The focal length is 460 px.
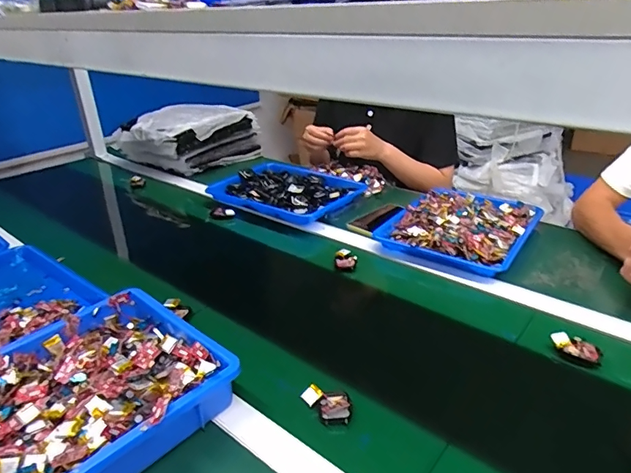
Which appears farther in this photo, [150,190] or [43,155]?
[43,155]

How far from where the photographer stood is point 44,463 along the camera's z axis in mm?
412

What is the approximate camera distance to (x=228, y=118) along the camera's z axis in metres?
1.271

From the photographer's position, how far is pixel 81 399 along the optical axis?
480mm

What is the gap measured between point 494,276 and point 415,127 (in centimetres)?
58.3

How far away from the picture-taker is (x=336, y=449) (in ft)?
1.602

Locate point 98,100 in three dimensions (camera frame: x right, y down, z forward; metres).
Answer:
(-0.620, -0.388, 1.301)

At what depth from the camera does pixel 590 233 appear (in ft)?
2.739

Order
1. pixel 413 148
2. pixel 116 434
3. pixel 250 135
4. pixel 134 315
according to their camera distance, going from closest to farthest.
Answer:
pixel 116 434, pixel 134 315, pixel 413 148, pixel 250 135

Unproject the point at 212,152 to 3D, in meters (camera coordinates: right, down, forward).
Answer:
(-0.288, -0.235, 1.274)

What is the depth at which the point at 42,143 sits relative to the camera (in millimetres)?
2063

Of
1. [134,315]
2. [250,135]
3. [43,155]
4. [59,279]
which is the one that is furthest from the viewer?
[43,155]

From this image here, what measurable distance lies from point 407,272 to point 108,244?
1.059 meters

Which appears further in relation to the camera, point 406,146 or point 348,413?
point 406,146

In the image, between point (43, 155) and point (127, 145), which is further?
point (43, 155)

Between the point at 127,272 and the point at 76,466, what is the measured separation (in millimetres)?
1145

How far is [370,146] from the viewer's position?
1083 millimetres

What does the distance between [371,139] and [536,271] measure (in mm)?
490

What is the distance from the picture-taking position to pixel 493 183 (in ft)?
4.952

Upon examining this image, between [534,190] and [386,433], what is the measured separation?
47.41 inches

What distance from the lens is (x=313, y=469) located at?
0.450 m

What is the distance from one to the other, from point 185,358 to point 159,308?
112 mm

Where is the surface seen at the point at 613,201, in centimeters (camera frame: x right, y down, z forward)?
(55.7, -6.5, 85.0)
